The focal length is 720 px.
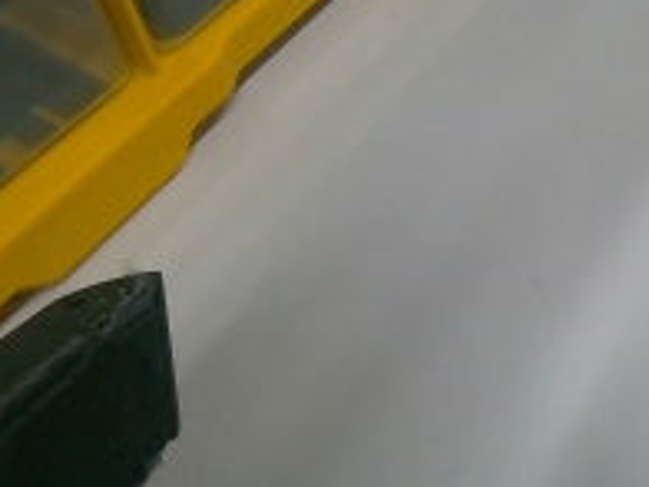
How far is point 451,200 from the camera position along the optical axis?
0.209m

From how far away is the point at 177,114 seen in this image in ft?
0.716

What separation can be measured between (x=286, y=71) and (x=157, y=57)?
47 mm

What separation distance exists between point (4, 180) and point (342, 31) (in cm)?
12.0

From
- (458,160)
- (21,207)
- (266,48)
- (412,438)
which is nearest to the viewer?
(412,438)

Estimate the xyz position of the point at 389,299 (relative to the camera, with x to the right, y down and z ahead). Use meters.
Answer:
(0.018, 0.015, 0.194)

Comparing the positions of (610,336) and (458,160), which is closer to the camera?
(610,336)

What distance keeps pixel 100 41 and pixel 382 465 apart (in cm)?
13.3

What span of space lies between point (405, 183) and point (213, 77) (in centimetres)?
6.5

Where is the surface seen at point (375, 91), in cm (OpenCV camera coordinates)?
(1.8, -5.0, 24.0)

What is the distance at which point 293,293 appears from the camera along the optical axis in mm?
199

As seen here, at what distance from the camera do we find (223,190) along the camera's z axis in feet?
0.735

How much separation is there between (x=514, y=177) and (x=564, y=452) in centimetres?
8.5

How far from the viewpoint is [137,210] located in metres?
0.223

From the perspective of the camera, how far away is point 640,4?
0.246 m

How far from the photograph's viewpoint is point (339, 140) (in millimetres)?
230

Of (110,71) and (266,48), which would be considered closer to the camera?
(110,71)

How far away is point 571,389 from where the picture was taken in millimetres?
170

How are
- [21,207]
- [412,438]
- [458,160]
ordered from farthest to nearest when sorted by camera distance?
1. [458,160]
2. [21,207]
3. [412,438]

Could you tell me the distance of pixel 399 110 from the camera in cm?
23.4

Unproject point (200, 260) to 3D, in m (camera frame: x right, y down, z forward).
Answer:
(-0.033, 0.005, 0.210)

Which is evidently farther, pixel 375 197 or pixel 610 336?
pixel 375 197

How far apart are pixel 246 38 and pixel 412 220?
0.080 metres
